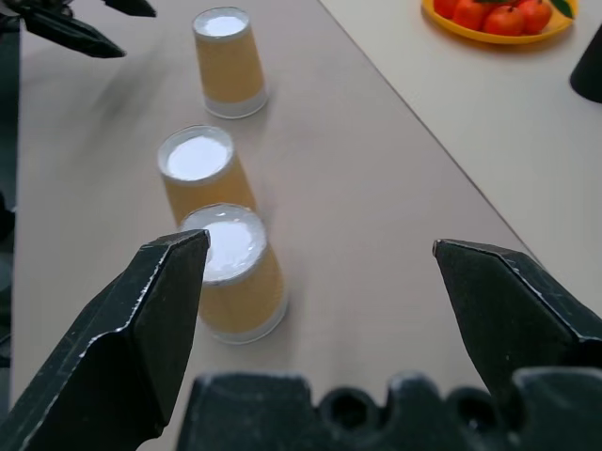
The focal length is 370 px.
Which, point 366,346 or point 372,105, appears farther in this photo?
point 372,105

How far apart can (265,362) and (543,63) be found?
488 mm

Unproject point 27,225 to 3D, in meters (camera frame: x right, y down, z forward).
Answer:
(-0.241, 0.001, 0.330)

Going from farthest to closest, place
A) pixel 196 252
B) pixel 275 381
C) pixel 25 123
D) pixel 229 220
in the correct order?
pixel 25 123, pixel 229 220, pixel 196 252, pixel 275 381

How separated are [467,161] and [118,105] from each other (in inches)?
15.10

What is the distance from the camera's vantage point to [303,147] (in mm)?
381

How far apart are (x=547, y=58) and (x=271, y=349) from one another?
49.4 cm

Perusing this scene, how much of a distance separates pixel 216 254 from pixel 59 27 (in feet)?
0.995

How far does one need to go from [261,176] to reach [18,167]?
0.813 feet

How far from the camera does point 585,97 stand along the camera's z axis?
16.22 inches

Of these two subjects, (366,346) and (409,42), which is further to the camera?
(409,42)

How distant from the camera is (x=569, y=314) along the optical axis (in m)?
0.061

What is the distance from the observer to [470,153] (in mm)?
371

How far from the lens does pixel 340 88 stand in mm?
439

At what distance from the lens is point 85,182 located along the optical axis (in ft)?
1.170

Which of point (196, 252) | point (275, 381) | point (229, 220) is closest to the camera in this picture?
point (275, 381)

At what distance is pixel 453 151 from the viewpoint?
1.226 ft

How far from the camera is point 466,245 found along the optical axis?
0.086 meters

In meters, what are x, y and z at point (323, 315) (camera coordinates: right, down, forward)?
(0.020, 0.068, 0.279)

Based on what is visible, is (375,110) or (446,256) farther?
(375,110)

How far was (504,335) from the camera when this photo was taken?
2.85 inches

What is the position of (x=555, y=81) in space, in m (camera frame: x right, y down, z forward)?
(0.310, -0.173, 0.438)

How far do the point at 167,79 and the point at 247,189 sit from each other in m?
0.242
